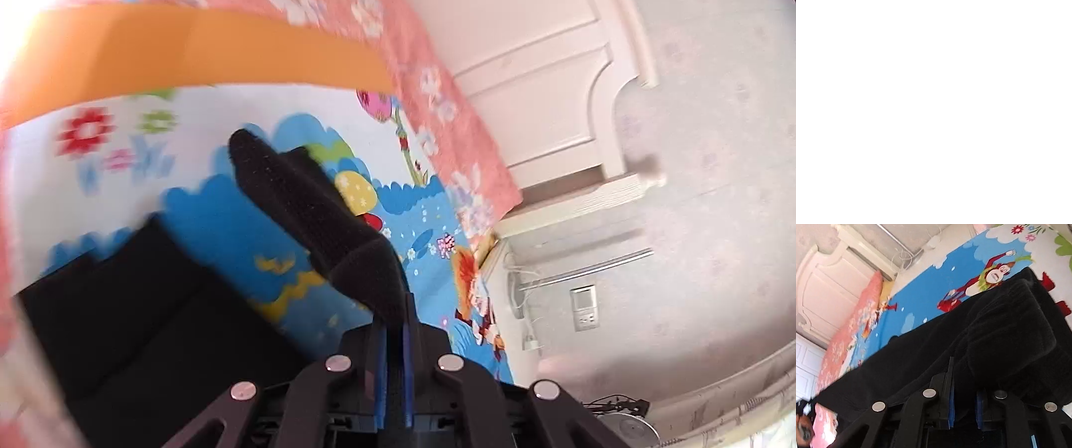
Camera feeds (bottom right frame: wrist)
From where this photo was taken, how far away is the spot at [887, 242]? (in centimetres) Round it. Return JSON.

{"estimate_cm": 85}

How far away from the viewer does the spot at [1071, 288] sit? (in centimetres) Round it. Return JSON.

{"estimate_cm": 17}

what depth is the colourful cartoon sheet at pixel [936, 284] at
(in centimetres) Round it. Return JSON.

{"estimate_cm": 44}

